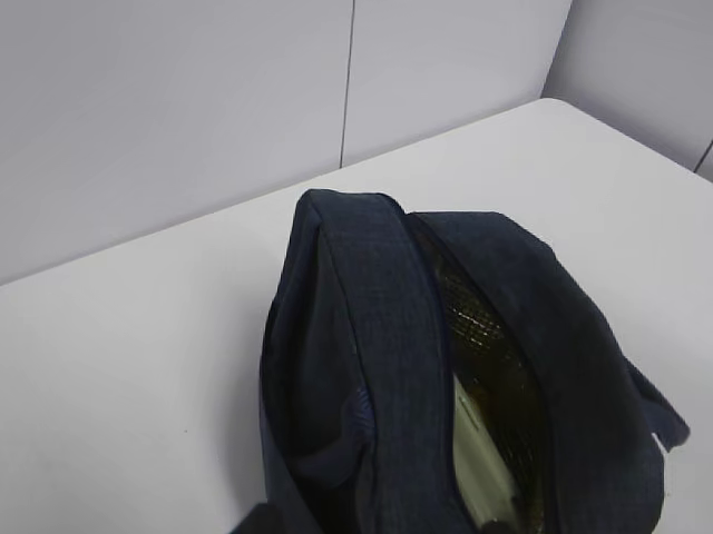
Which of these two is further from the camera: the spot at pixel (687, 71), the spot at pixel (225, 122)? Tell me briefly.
The spot at pixel (687, 71), by depth.

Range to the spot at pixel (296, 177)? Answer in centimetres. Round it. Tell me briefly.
That's 58cm.

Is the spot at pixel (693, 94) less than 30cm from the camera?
no

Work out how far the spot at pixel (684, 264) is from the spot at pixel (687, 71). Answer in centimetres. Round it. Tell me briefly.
Straight line: 25cm.

